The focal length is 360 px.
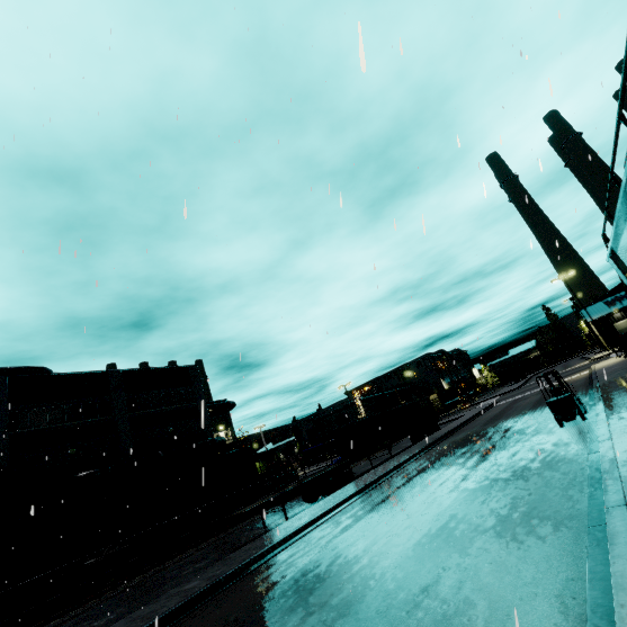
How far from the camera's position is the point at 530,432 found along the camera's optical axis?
57.1 feet

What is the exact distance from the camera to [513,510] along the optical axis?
8659mm

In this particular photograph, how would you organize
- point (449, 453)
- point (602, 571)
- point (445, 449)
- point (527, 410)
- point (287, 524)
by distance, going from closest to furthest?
point (602, 571), point (287, 524), point (449, 453), point (445, 449), point (527, 410)

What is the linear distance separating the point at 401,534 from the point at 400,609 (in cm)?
419

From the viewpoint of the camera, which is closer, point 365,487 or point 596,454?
point 596,454

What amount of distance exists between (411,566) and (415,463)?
52.2 feet

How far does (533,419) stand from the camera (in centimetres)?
2129

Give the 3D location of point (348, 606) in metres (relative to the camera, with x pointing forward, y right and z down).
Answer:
(7.30, 0.69, 5.65)

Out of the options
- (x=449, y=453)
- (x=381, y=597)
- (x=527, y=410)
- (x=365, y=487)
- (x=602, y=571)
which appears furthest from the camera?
(x=527, y=410)

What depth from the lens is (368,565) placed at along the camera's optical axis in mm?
8972

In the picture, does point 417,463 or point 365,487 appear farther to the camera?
point 417,463

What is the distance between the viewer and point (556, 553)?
609 cm

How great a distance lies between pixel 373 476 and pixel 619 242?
1743cm

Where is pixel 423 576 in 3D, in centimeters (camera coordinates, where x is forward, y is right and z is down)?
(721, 215, 505)

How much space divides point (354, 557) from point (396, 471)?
13.1 meters

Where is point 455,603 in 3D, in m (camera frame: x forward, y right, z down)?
(5.86, 2.23, 4.52)

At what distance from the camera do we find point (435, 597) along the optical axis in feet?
20.7

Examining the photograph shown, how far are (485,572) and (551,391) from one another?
12620 mm

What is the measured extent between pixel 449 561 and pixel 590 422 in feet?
34.4

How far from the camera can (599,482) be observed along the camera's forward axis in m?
8.03

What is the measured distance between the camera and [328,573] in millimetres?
9583

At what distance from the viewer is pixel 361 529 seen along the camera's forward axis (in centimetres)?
1246
